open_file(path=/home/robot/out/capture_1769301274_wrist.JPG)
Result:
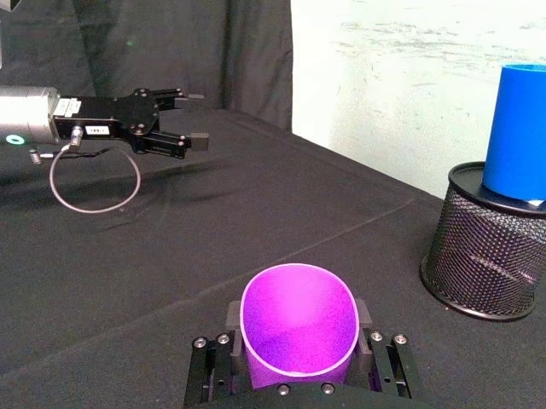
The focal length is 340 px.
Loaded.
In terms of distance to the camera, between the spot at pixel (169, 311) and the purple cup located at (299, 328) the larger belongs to the spot at pixel (169, 311).
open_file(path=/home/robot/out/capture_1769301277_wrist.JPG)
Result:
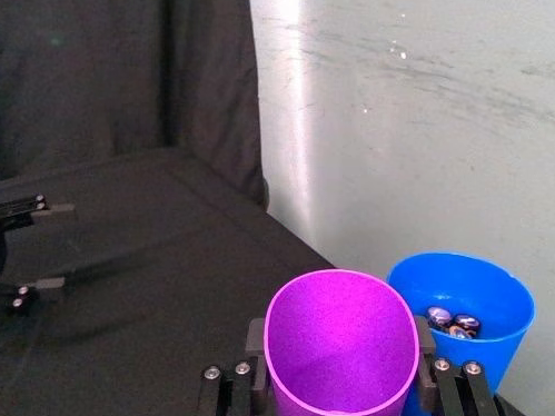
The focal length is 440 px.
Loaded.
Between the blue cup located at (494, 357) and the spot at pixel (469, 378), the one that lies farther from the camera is the blue cup located at (494, 357).
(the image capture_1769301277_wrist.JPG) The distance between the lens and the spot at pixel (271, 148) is 1191 mm.
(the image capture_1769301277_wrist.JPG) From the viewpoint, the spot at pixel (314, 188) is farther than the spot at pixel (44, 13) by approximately 357 mm.
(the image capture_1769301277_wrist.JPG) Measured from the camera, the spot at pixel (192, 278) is 498 mm away.
